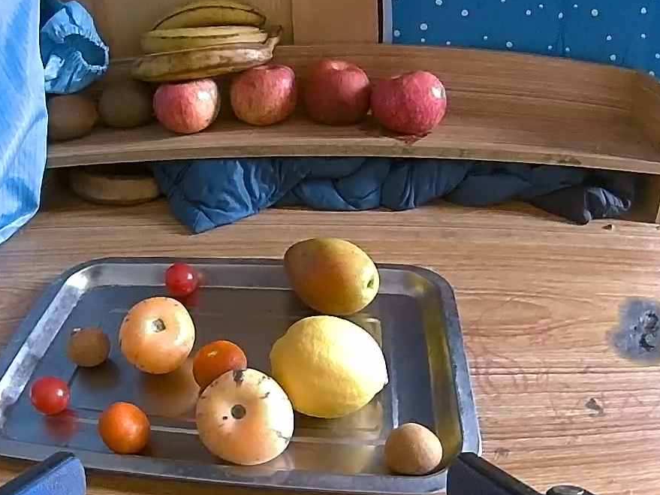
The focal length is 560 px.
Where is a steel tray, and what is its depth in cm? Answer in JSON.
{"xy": [455, 345], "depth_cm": 34.0}
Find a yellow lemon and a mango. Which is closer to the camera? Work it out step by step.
Yellow lemon: at (327, 367), depth ≈ 29.0 cm
Mango: at (331, 274), depth ≈ 36.3 cm
Depths: 29.0 < 36.3
Closer: yellow lemon
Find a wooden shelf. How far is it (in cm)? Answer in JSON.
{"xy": [522, 136], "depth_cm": 47.8}
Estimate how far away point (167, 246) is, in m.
0.485
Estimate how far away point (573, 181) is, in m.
0.473
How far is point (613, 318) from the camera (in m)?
0.365
